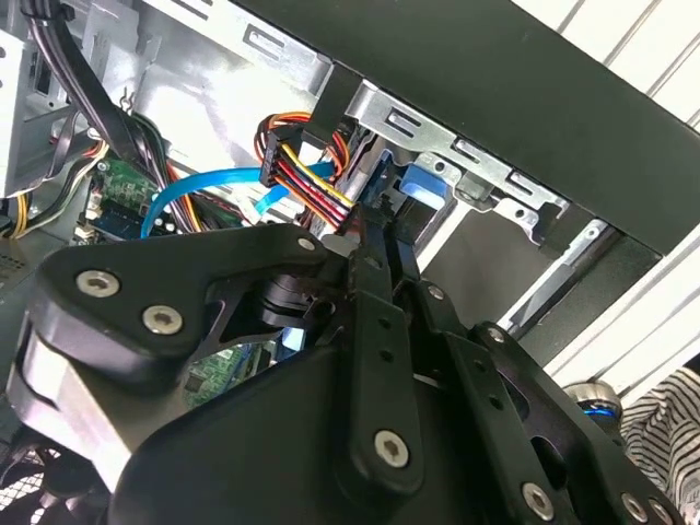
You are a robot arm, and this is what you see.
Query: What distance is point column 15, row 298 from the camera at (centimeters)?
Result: 30.4
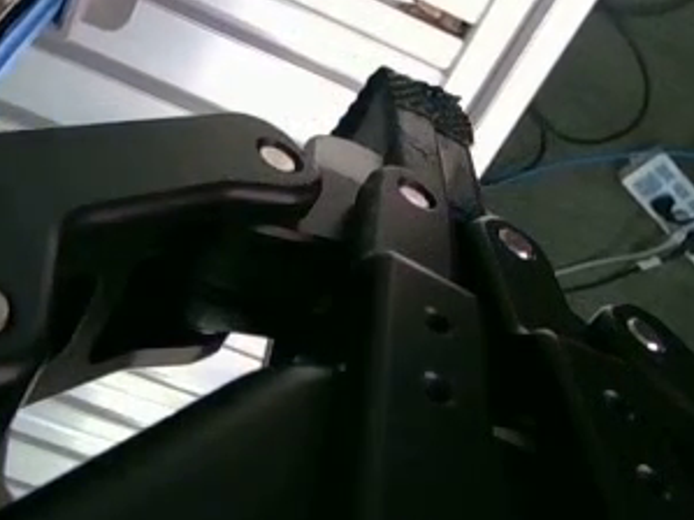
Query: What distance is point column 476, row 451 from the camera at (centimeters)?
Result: 8.0
